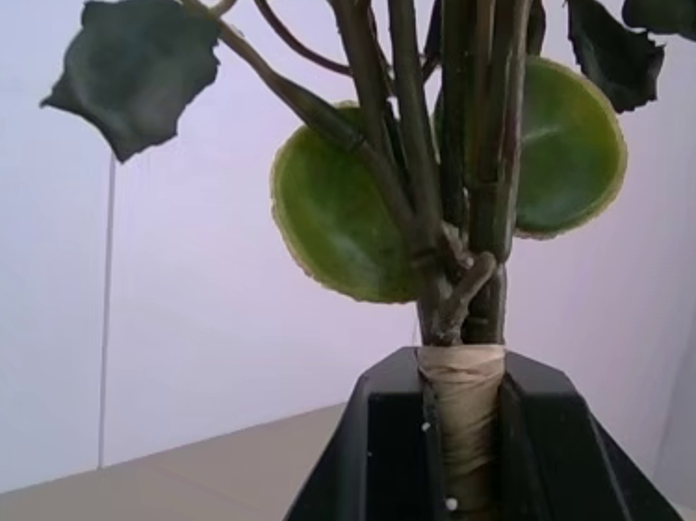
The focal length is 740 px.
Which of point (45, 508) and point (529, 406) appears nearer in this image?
point (529, 406)

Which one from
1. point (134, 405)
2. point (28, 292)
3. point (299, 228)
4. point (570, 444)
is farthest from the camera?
point (134, 405)

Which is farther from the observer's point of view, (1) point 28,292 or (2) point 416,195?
(1) point 28,292

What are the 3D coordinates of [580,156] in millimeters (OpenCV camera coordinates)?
(31, -14, 97)

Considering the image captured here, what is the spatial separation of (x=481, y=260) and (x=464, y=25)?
2.8cm

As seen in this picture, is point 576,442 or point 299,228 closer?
point 576,442

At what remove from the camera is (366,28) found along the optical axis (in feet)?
0.311

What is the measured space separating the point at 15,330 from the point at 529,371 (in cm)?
47.9

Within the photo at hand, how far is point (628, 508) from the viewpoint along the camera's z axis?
0.211 feet

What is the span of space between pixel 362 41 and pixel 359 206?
0.021 metres

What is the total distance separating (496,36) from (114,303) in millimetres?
499

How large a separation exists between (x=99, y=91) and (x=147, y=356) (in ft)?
1.667

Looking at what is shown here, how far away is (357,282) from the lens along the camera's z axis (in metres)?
0.093

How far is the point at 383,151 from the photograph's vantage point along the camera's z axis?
9.2 centimetres

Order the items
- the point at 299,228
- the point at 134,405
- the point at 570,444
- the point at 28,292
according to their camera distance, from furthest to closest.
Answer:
1. the point at 134,405
2. the point at 28,292
3. the point at 299,228
4. the point at 570,444

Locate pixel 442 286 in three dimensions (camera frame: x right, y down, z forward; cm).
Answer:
(1.1, 0.3, 8.7)

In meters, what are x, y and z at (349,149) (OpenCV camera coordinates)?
(0.000, -0.014, 0.094)

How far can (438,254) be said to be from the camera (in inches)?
3.41

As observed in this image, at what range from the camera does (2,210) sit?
0.475 metres

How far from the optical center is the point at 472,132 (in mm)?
88

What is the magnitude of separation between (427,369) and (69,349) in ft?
1.605

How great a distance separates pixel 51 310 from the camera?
51.2 cm

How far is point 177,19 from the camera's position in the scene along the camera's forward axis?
0.099 meters
